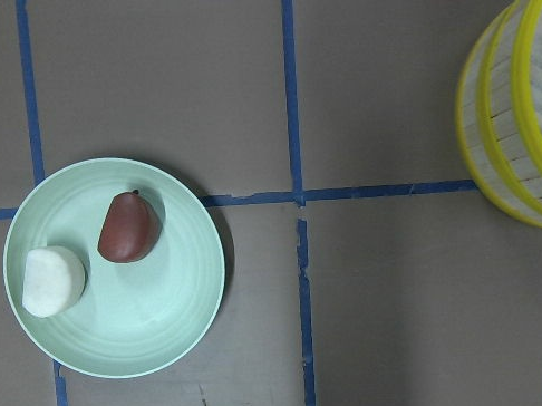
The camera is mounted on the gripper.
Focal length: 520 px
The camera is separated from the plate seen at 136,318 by 49.2 centimetres.
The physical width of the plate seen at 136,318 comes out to 20.0 centimetres.
